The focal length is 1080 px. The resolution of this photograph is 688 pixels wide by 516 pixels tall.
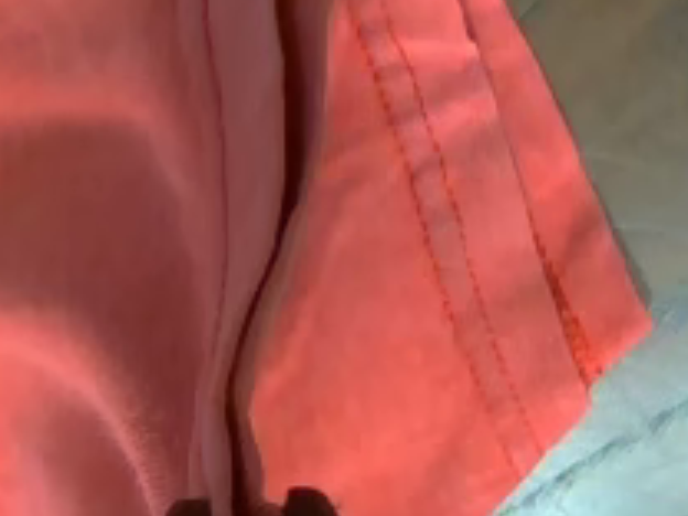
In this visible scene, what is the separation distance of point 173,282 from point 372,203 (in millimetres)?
38

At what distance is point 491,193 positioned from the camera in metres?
0.193

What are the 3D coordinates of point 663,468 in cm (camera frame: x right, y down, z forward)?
(5.9, 3.9, 20.8)

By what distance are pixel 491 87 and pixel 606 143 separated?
0.074 ft

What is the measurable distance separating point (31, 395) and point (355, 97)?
85mm

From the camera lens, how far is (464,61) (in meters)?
0.188

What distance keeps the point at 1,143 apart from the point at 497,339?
99 millimetres

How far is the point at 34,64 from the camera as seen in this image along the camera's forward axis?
0.628ft

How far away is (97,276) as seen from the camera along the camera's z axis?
195 mm

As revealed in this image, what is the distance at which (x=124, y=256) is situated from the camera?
0.194 metres

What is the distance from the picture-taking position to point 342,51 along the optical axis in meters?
0.187

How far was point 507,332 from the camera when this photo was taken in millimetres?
199

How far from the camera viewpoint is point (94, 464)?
0.206 m

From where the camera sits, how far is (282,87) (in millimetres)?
180

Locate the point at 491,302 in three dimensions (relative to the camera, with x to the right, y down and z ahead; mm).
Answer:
(26, 8, 198)

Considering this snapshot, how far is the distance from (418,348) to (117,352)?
5.5cm

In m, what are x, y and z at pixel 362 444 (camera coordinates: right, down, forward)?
(0.003, 0.034, 0.204)

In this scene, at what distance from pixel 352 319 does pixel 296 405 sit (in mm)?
20
